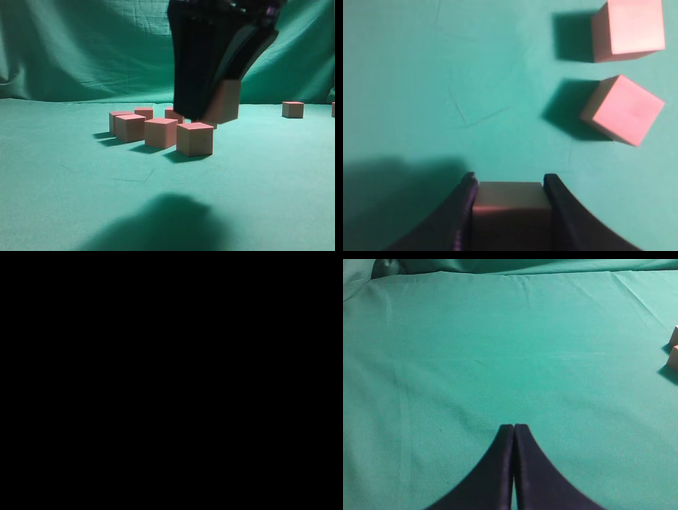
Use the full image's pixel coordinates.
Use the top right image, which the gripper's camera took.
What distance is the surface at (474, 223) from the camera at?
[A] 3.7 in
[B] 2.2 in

[A] 3.7 in

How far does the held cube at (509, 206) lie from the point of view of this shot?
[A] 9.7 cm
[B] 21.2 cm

[A] 9.7 cm

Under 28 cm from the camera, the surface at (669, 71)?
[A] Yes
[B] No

[A] Yes

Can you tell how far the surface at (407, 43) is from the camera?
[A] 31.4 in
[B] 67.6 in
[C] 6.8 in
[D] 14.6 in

[C] 6.8 in

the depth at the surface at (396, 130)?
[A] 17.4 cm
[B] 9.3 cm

[A] 17.4 cm

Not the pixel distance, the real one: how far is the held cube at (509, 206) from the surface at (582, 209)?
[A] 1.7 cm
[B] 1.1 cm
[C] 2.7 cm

[C] 2.7 cm

